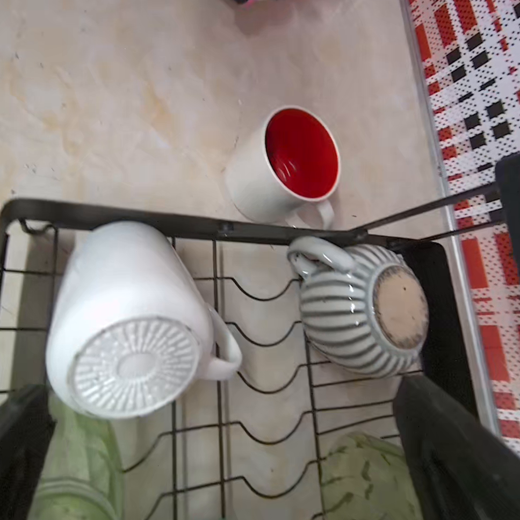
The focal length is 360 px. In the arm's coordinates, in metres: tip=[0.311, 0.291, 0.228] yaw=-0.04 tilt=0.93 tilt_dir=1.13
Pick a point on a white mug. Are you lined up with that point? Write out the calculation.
White mug: pixel (136, 329)
Going straight down, the gripper lands at: (115, 382)
Offset right in the picture ≈ 0.004 m
Offset up in the picture ≈ 0.025 m
Picture right, in the arm's axes = (cos(yaw), sin(yaw)) = (cos(-0.04), sin(-0.04)) = (0.999, -0.040)
Picture up, in the arm's axes = (-sin(yaw), cos(yaw)) = (0.040, 0.999)
Move = offset right × picture right + offset up × picture up = 0.004 × (0.999, -0.040) + 0.025 × (0.040, 0.999) = (0.005, 0.025) m
New position = tip + move = (0.311, 0.291) + (0.005, 0.025) = (0.316, 0.316) m
Length of the move = √(0.005² + 0.025²) = 0.025 m
Lined up (within 0.02 m)? 0.025 ≥ 0.02, so no
